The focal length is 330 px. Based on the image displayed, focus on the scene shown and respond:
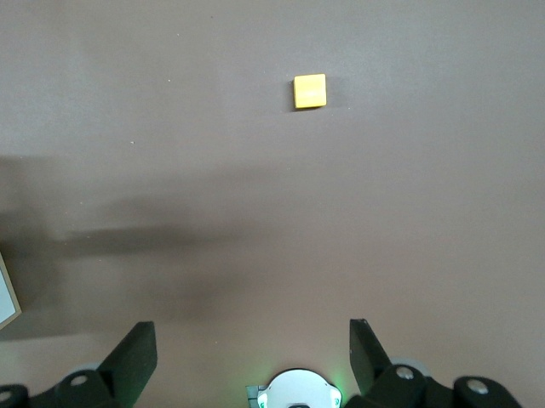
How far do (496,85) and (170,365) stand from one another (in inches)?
33.87

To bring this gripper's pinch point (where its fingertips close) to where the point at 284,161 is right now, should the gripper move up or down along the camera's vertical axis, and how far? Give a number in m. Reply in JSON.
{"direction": "up", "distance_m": 0.140}

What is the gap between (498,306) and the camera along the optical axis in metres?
0.674

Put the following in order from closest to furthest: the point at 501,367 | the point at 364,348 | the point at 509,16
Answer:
the point at 364,348 → the point at 509,16 → the point at 501,367

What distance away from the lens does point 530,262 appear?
0.646 m

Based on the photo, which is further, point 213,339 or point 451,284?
point 213,339

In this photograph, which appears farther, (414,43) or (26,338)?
(26,338)

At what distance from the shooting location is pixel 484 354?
706 millimetres

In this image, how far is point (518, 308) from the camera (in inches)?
26.56

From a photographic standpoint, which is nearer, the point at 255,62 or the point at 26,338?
the point at 255,62

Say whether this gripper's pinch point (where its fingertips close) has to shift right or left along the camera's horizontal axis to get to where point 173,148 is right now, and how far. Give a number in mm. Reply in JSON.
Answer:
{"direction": "left", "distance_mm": 177}

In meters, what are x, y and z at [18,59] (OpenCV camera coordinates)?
(-0.450, -0.257, 0.574)

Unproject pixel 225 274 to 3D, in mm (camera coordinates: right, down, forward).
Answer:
(-101, 141, 674)

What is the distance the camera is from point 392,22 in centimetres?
54.1

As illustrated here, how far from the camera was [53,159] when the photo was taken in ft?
2.036

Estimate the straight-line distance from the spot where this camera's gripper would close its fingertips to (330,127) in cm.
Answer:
48.4

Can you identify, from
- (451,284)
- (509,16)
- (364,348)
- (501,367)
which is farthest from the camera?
(501,367)

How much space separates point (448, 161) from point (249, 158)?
364 mm

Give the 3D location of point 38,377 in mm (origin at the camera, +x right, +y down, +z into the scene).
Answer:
(-550, 403, 762)

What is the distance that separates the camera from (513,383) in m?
0.724

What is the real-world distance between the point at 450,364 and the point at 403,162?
0.467 m

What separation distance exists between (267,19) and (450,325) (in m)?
0.697

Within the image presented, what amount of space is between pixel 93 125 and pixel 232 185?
0.909 ft

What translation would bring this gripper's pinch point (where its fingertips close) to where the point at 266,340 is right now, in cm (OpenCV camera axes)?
(-0.8, 23.5, 55.1)

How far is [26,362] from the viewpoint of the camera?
751 mm

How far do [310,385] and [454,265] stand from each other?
1.283 ft

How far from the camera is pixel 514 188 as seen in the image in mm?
608
